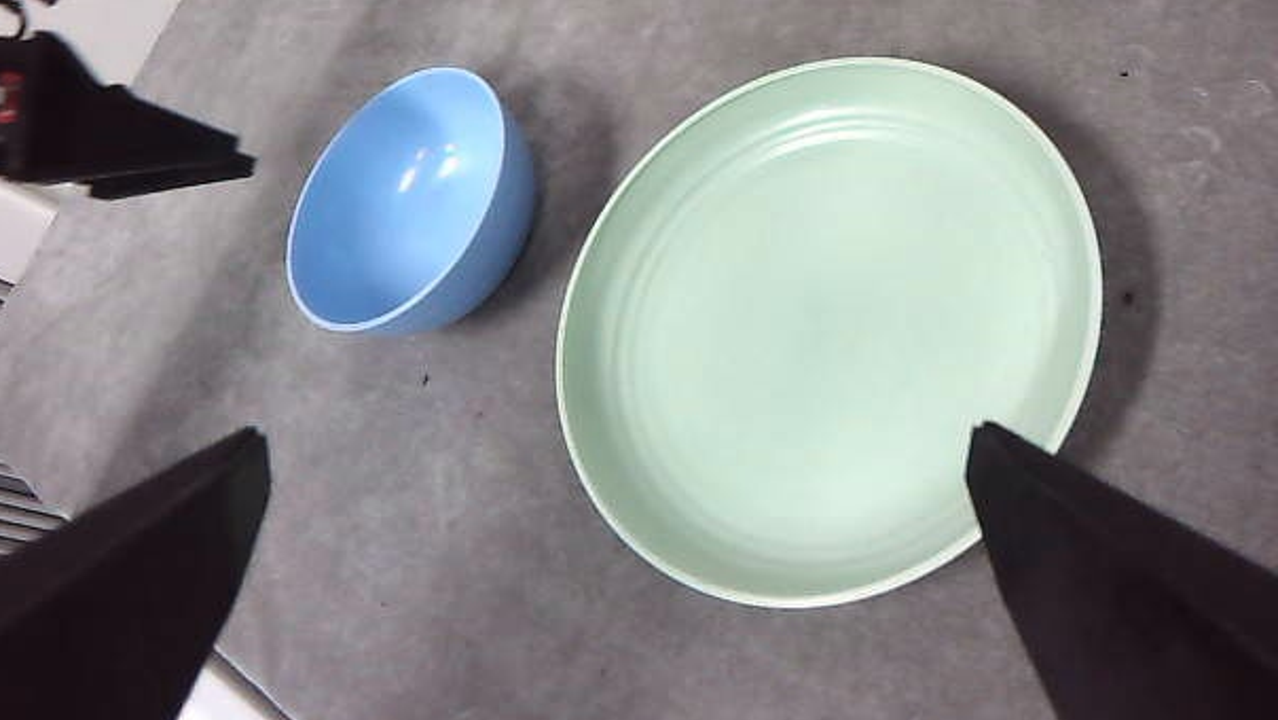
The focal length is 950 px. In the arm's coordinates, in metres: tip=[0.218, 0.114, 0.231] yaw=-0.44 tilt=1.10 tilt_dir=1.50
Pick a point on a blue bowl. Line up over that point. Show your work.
Blue bowl: at (411, 223)
Going straight down, the gripper lands at: (1056, 691)
Offset right in the picture ~ -0.254 m
Offset up in the picture ~ 0.237 m
Picture right, in the arm's axes = (cos(yaw), sin(yaw)) = (cos(-0.44), sin(-0.44)) = (0.905, -0.426)
Picture up, in the arm's axes = (-sin(yaw), cos(yaw)) = (0.426, 0.905)
Move = offset right * picture right + offset up * picture up = -0.254 * (0.905, -0.426) + 0.237 * (0.426, 0.905) = (-0.129, 0.323) m
Target = tip + move = (0.218, 0.114) + (-0.129, 0.323) = (0.089, 0.437) m
Length of the move = sqrt((-0.129)**2 + 0.323**2) = 0.348 m
Lined up already (within 0.02 m)? 0.348 >= 0.02, so no
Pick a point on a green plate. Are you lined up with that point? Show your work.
Green plate: at (843, 272)
Going straight down, the gripper lands at: (1056, 691)
Offset right in the picture ~ -0.036 m
Offset up in the picture ~ 0.140 m
Picture right, in the arm's axes = (cos(yaw), sin(yaw)) = (cos(-0.44), sin(-0.44)) = (0.905, -0.426)
Picture up, in the arm's axes = (-sin(yaw), cos(yaw)) = (0.426, 0.905)
Move = offset right * picture right + offset up * picture up = -0.036 * (0.905, -0.426) + 0.140 * (0.426, 0.905) = (0.027, 0.142) m
Target = tip + move = (0.218, 0.114) + (0.027, 0.142) = (0.245, 0.256) m
Length of the move = sqrt(0.027**2 + 0.142**2) = 0.145 m
Lined up (within 0.02 m)? 0.145 >= 0.02, so no
